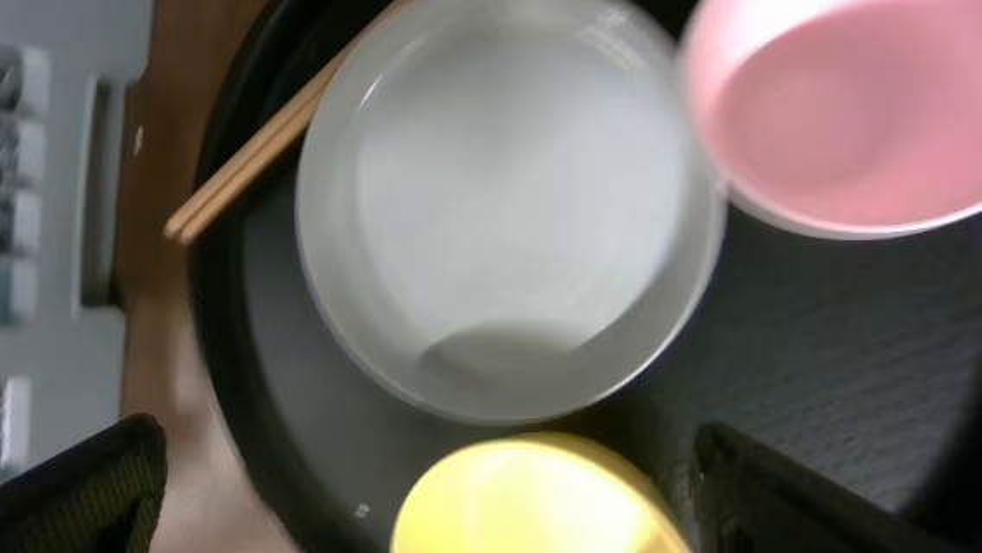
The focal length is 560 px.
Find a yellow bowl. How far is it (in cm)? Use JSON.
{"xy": [535, 493], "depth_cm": 24.4}
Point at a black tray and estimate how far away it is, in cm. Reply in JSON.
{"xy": [822, 356], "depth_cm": 20.0}
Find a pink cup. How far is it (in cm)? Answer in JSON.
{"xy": [834, 37], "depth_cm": 19.1}
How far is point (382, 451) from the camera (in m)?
0.287
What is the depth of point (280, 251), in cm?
31.2
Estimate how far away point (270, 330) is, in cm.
31.9
